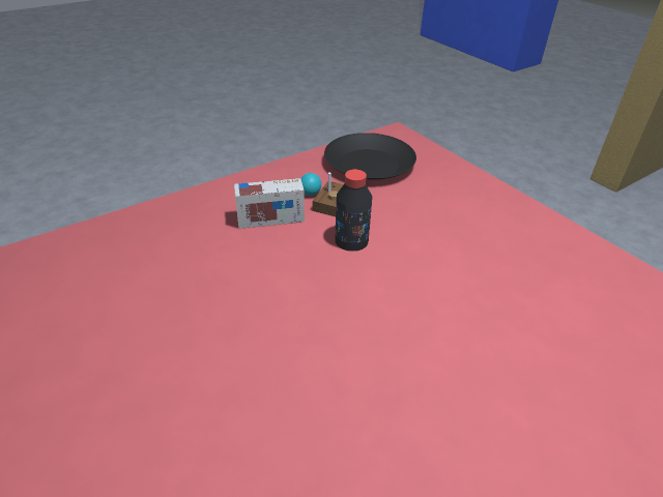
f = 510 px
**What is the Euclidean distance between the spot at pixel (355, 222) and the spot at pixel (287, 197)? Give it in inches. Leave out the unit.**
4.9

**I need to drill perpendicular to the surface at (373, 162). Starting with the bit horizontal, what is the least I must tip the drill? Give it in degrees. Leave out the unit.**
90

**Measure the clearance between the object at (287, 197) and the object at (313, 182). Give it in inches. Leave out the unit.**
1.3

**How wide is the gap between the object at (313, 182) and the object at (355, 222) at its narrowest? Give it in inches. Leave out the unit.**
4.0

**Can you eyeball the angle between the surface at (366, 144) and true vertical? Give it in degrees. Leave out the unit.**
64

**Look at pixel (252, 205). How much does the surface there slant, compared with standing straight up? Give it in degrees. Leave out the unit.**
0

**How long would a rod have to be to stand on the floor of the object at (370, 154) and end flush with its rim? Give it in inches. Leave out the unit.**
0.8

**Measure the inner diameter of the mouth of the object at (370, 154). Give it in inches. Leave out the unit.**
6.8

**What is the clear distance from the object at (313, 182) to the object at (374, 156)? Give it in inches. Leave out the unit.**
1.8

